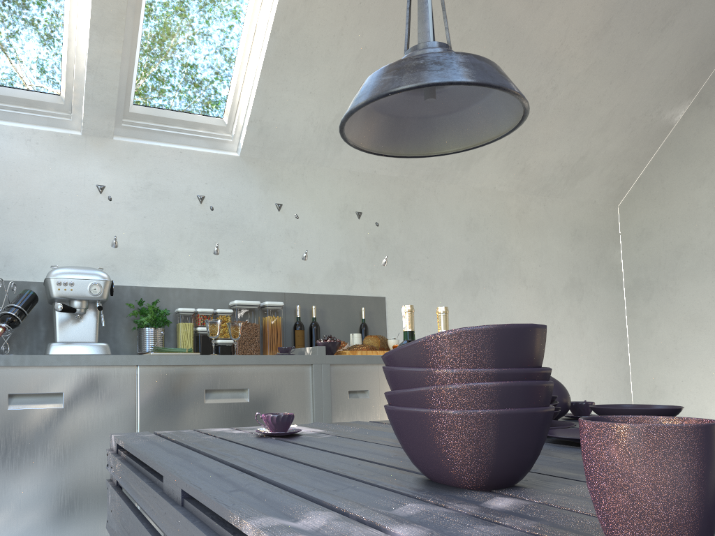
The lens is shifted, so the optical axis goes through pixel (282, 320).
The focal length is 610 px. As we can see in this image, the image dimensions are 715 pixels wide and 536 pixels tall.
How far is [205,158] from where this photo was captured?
3.87 metres

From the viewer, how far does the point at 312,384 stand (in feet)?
11.2

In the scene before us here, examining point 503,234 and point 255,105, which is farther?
point 503,234

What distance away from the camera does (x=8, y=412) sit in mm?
2802

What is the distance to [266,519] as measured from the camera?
63 centimetres

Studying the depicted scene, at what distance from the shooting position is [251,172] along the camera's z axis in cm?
398

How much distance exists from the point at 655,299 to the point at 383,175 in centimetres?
253

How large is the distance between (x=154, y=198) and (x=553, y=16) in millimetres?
2802

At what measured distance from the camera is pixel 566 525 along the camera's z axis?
2.00 feet

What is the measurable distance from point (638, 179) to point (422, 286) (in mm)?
2304

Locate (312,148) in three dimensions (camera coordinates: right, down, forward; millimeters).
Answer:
(215, -1145, 4070)

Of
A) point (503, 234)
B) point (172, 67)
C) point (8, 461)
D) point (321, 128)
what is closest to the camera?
point (8, 461)

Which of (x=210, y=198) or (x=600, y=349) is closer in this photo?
(x=210, y=198)

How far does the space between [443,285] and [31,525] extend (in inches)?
123

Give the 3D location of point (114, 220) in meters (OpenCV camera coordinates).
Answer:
(-0.98, -0.59, 3.61)

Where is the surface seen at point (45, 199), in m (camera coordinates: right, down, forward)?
(-1.34, -0.68, 3.47)

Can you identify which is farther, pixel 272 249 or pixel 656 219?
pixel 656 219

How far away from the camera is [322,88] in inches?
150

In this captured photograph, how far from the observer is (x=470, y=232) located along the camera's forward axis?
4.64m

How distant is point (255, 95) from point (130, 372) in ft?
6.11

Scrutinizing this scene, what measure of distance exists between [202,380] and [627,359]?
3890mm

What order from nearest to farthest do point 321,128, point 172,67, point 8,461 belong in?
point 8,461 < point 172,67 < point 321,128

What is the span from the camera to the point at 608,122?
15.2ft
